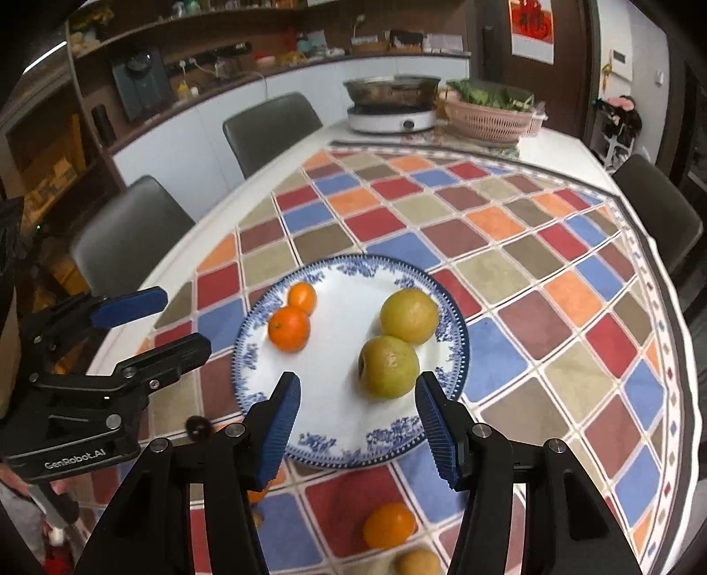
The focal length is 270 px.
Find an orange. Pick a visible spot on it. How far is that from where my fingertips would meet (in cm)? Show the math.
Where the fingertips would meet: at (360, 380), depth ≈ 12.9 cm
Orange: at (288, 326), depth ≈ 22.9 cm
Forward = object depth − fingertip depth = 22.9 − 12.9 = 10.0 cm
Right of the fingertips ≈ -6.1 cm
Down from the fingertips ≈ -1.8 cm
Straight-line distance = √(forward² + right² + down²) = √(10.0² + (-6.1)² + (-1.8)²) = 11.9 cm
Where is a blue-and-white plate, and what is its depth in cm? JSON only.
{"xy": [342, 428], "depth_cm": 19.7}
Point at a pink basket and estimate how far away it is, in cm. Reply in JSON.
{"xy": [487, 124], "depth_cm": 44.8}
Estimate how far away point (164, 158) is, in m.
0.681
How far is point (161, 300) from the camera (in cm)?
15.1
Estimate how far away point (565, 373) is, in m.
0.195
